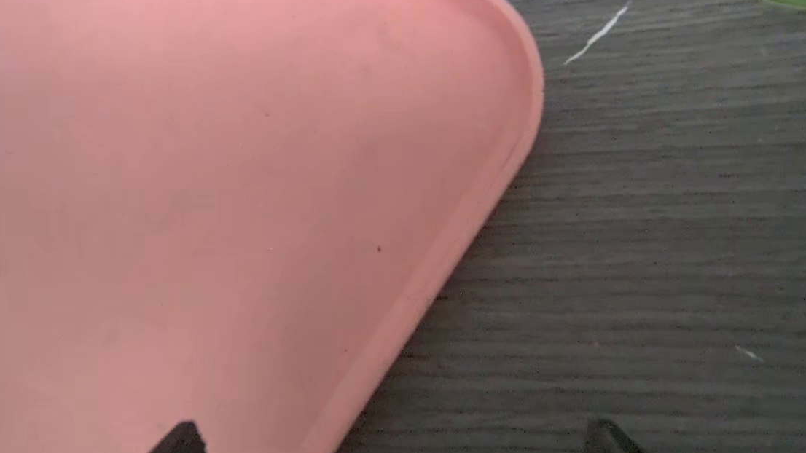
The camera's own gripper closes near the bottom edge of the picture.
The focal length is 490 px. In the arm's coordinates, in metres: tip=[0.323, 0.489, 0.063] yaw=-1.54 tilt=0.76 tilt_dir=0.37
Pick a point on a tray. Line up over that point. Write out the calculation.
Tray: pixel (513, 146)
Going straight down, the gripper lands at: (434, 398)
Error right in the picture ≈ 0.025 m
Error up in the picture ≈ 0.063 m
Picture right, in the arm's axes = (cos(yaw), sin(yaw)) = (cos(-1.54), sin(-1.54)) = (0.031, -1.000)
Picture up, in the arm's axes = (-sin(yaw), cos(yaw)) = (1.000, 0.031)
Move = error right * picture right + error up * picture up = 0.025 * (0.031, -1.000) + 0.063 * (1.000, 0.031) = (0.064, -0.023) m
Goal = tip + move = (0.323, 0.489) + (0.064, -0.023) = (0.387, 0.466) m
Distance to move = sqrt(0.064^2 + (-0.023)^2) = 0.068 m
Already lined up (within 0.02 m)? 0.068 >= 0.02, so no
